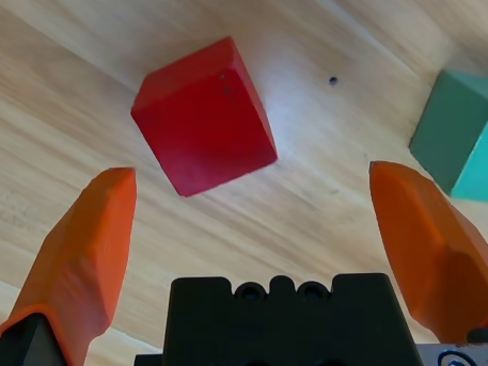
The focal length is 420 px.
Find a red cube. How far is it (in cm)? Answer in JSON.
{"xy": [199, 113], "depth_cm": 14.2}
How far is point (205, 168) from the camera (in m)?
0.152
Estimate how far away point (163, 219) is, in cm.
21.5
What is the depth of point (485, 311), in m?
0.086
